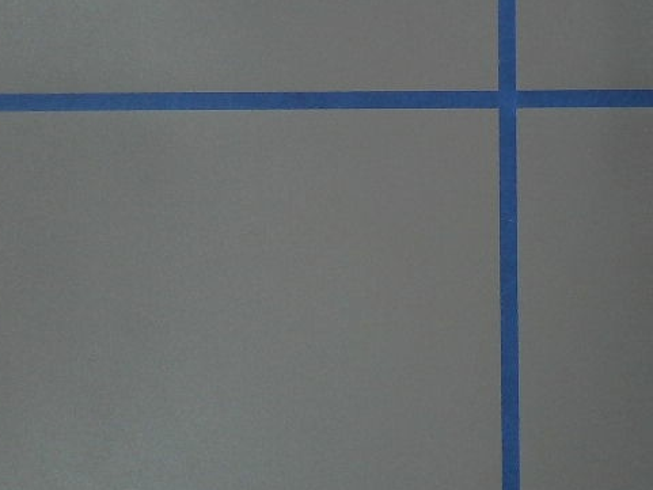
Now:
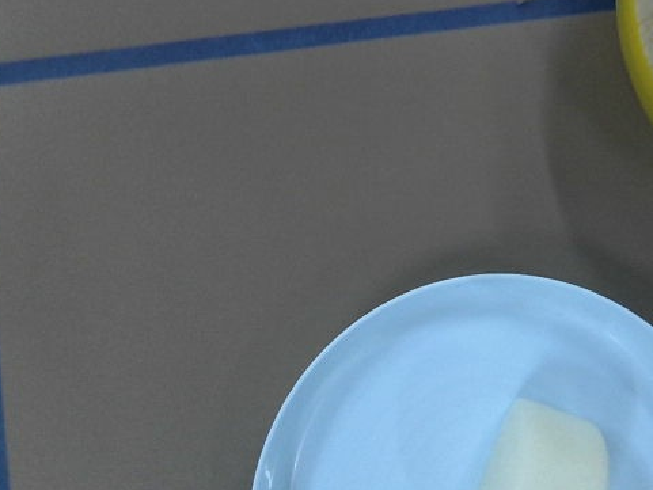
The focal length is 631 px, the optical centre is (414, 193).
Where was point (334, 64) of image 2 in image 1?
out of view
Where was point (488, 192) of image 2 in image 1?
out of view
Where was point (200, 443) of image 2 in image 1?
[650, 384]
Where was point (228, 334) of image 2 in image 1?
out of view
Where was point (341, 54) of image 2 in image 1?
out of view
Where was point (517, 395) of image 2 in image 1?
out of view
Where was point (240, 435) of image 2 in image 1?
out of view
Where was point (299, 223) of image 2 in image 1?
out of view
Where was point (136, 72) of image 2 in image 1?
[628, 112]
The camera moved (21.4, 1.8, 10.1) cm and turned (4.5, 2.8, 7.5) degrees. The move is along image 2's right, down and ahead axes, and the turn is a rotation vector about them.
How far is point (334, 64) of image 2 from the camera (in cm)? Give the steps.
Same point in image 1: out of view, so can't triangulate
Estimated depth ≈ 26.8 cm
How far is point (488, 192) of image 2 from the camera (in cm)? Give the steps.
Same point in image 1: out of view, so can't triangulate
Estimated depth ≈ 26.5 cm
